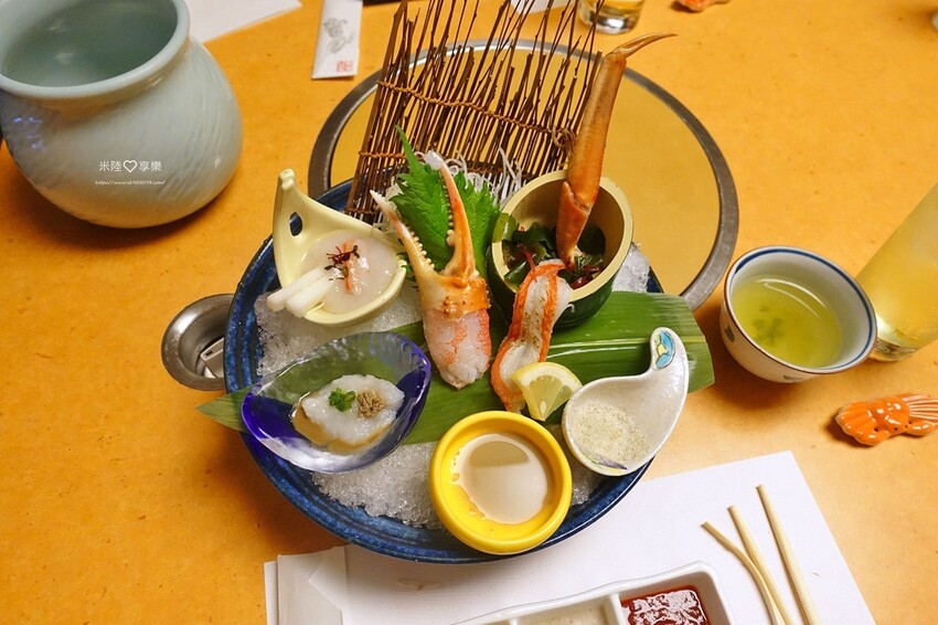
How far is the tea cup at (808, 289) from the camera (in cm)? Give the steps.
Edges: (719, 315), (875, 315)
Actual size ≈ 9.6 cm
Apparent size = 875 − 719 = 156 px
Focal length ≈ 620 px
Depth = focal length × actual size ÷ apparent size = 620 × 9.6 ÷ 156 = 38.2 cm
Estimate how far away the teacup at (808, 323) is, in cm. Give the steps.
Edges: (719, 316), (876, 316)
Actual size ≈ 9.6 cm
Apparent size = 876 − 719 = 157 px
Depth = focal length × actual size ÷ apparent size = 620 × 9.6 ÷ 157 = 37.9 cm
